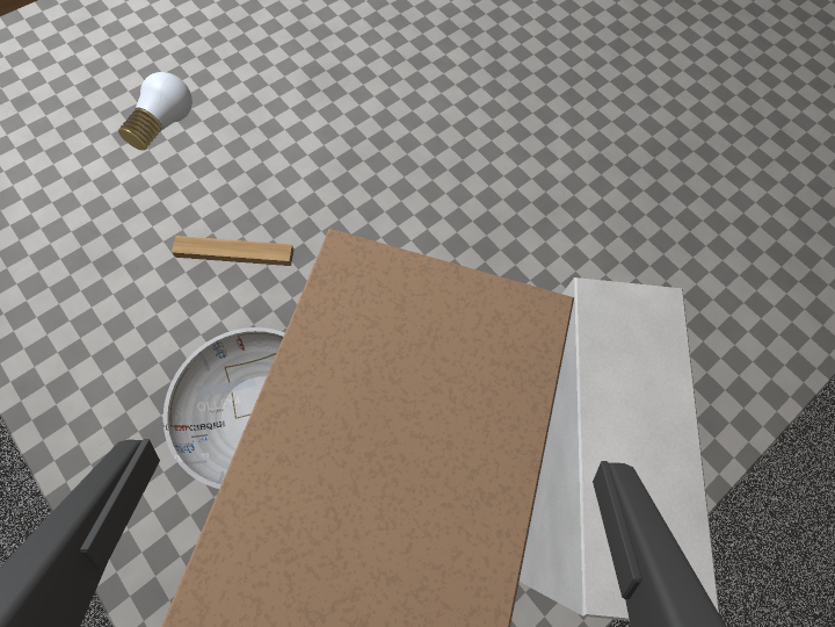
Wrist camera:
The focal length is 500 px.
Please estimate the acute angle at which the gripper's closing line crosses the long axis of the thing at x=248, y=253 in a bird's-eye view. About 1 deg
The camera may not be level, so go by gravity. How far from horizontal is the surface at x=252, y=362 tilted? About 34 deg
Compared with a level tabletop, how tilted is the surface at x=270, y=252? About 0 deg
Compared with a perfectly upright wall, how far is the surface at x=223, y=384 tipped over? About 59 deg
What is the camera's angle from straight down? About 22 deg
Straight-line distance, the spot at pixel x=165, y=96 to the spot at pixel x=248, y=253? About 163 mm
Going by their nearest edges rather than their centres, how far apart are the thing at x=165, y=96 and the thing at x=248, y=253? About 91 mm
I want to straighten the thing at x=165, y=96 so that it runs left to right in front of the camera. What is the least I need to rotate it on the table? About 67 deg
